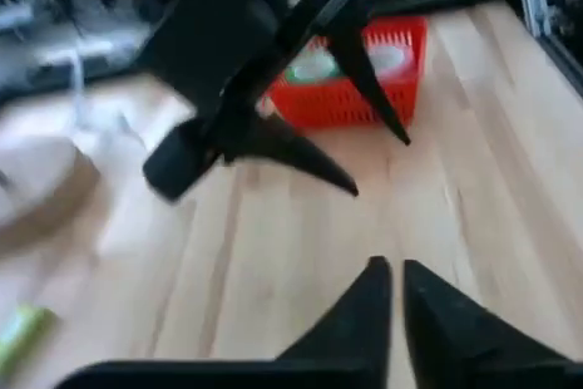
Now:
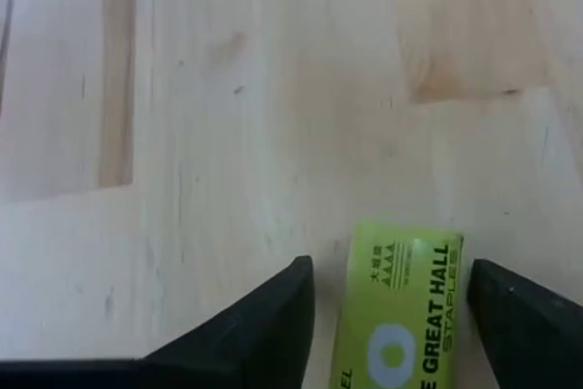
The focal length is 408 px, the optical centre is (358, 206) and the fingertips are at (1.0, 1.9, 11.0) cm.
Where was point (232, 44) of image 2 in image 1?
[266, 297]
